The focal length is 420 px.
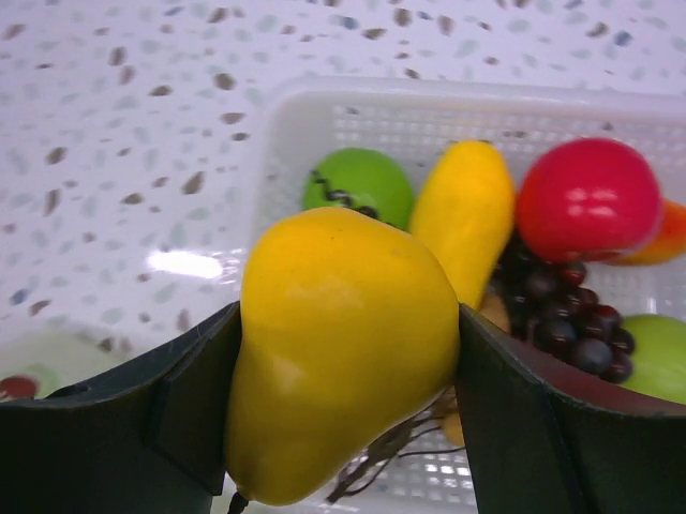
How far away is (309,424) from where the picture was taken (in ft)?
0.364

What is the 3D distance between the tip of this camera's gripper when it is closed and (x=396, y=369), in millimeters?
37

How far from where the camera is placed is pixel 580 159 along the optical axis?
0.784 ft

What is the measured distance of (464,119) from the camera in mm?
279

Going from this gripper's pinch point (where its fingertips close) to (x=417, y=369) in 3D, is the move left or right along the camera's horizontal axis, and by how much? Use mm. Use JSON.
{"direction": "right", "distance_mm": 20}

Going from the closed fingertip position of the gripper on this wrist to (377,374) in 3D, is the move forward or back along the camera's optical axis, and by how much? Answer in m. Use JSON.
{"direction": "back", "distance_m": 0.035}

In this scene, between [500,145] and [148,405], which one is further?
[500,145]

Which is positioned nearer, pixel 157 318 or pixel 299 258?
pixel 299 258

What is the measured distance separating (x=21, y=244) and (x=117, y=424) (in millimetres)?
416

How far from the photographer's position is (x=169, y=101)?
0.394m

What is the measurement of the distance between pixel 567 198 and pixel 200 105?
0.324m

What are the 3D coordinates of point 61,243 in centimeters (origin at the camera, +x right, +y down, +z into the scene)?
(-26.4, -1.8, 38.0)

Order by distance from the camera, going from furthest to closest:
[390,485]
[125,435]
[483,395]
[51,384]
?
[51,384], [390,485], [483,395], [125,435]

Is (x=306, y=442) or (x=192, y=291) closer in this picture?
(x=306, y=442)

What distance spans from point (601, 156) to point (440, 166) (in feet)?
0.313

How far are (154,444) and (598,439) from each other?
7.4 centimetres

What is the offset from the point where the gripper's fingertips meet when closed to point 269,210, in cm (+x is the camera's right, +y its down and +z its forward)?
(-5.2, -5.3, 12.6)

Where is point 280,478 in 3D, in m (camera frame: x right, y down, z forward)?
(-0.019, 0.058, 0.114)

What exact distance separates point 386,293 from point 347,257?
1.5cm

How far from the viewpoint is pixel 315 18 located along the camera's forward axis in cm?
39.7

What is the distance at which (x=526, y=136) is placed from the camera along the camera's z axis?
287 millimetres

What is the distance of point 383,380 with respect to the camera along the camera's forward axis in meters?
0.116

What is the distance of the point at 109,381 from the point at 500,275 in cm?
26.4

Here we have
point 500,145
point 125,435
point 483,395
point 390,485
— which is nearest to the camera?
point 125,435

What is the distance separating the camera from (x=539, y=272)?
0.904 feet

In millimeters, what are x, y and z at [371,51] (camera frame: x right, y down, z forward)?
(18, -196, 387)

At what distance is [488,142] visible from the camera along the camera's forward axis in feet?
0.975
